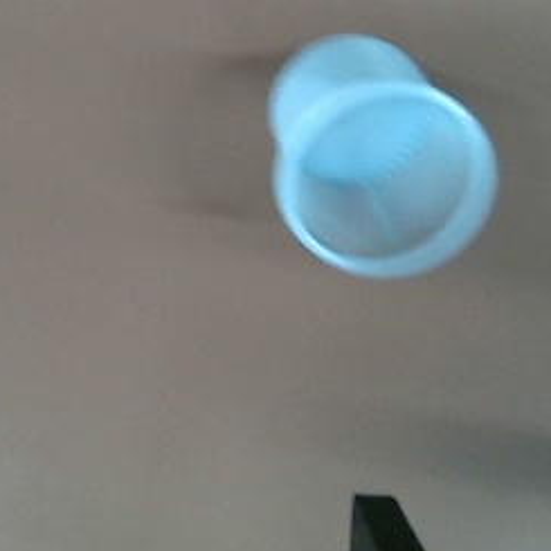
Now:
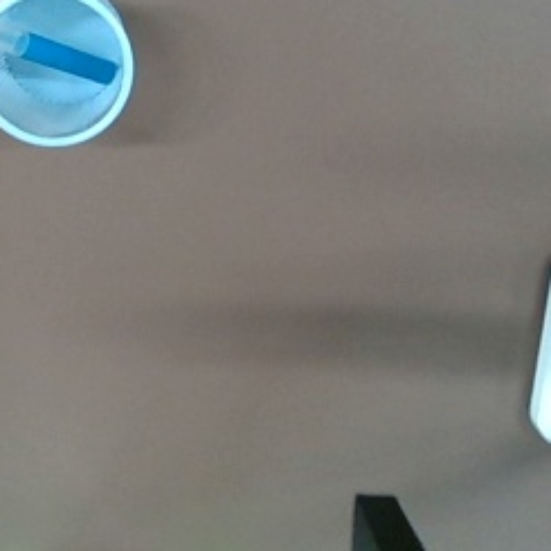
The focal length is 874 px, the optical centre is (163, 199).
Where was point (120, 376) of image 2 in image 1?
[323, 476]
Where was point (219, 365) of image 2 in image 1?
[437, 480]
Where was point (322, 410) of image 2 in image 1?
[539, 540]
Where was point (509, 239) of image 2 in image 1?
out of view
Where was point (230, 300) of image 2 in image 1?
[470, 416]
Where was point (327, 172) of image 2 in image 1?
out of view
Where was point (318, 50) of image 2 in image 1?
out of view
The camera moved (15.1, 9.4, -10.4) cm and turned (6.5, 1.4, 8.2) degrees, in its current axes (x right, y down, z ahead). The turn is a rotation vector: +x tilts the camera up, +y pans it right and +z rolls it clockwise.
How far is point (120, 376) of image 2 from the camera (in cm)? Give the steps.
Same point in image 1: (323, 476)
Lens distortion: small
Corrected for the turn = (323, 476) rotated by (-6.5, -1.4, -8.2) degrees = (354, 562)
Disparity in x = 354 - 120 = 234 px
Pixels from centre = 354 - 163 = 191 px
Depth = (focal length × move right - pixels from centre × move ahead) / disparity = (874 × 15.1 - 191 × (-10.4)) / 234 = (13197.4 - (-1986.4)) / 234 = 15183.8 / 234 = 64.9 cm
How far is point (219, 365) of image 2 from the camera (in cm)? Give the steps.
Same point in image 1: (437, 480)
Lens distortion: small
Corrected for the turn = (437, 480) rotated by (-6.5, -1.4, -8.2) degrees = (470, 548)
Disparity in x = 470 - 219 = 251 px
Pixels from centre = 470 - 163 = 307 px
Depth = (focal length × move right - pixels from centre × move ahead) / disparity = (874 × 15.1 - 307 × (-10.4)) / 251 = (13197.4 - (-3192.8)) / 251 = 16390.2 / 251 = 65.3 cm
